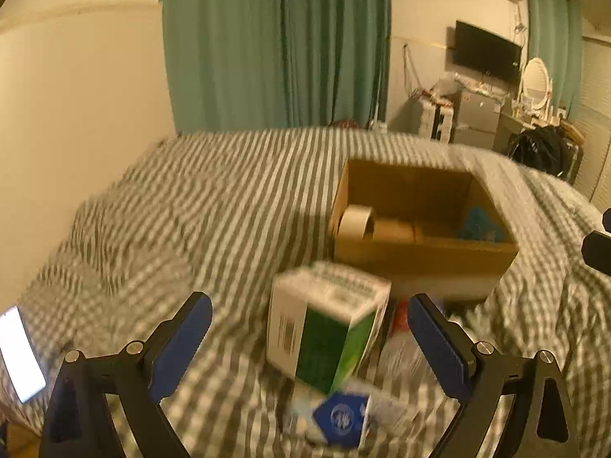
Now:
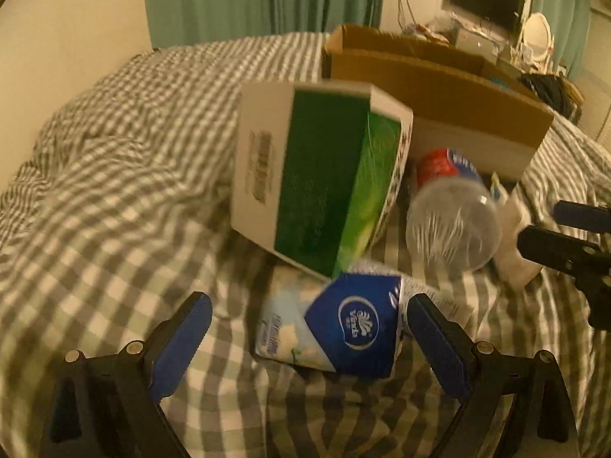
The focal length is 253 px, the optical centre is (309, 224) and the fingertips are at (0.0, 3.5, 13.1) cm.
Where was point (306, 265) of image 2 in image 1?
[313, 385]
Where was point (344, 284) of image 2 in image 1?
[335, 399]
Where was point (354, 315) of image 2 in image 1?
[339, 416]
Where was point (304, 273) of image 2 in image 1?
[312, 390]
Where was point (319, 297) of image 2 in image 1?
[321, 406]
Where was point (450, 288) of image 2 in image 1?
[407, 396]
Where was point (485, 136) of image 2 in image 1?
[454, 278]
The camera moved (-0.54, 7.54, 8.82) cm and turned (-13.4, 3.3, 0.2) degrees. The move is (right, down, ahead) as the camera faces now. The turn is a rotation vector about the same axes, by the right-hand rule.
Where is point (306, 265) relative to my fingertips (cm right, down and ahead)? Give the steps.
Match in image 1: (313, 385)
Lens distortion: too large to triangulate
Depth ≈ 12.5 cm
Right of the camera = (x − centre x) × depth / focal length = (306 − 309) × 12.5 / 253 = -0.1 cm
Down from the camera = (y − centre y) × depth / focal length = (265 − 224) × 12.5 / 253 = 2.0 cm
Offset = (right, down, depth) − fingertips = (-0.1, 2.0, 12.5) − (0.0, 3.5, 13.1) = (-0.1, -1.5, -0.6) cm
Is that point where the fingertips would close? maybe
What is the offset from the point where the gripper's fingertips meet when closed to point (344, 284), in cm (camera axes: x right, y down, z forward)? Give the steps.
Match in image 1: (335, 399)
Lens distortion: too large to triangulate
Depth ≈ 12.3 cm
Right of the camera = (x − centre x) × depth / focal length = (344 − 309) × 12.3 / 253 = 1.7 cm
Down from the camera = (y − centre y) × depth / focal length = (284 − 224) × 12.3 / 253 = 2.9 cm
Offset = (right, down, depth) − fingertips = (1.7, 2.9, 12.3) − (0.0, 3.5, 13.1) = (1.7, -0.6, -0.8) cm
Is that point where the fingertips would close? yes
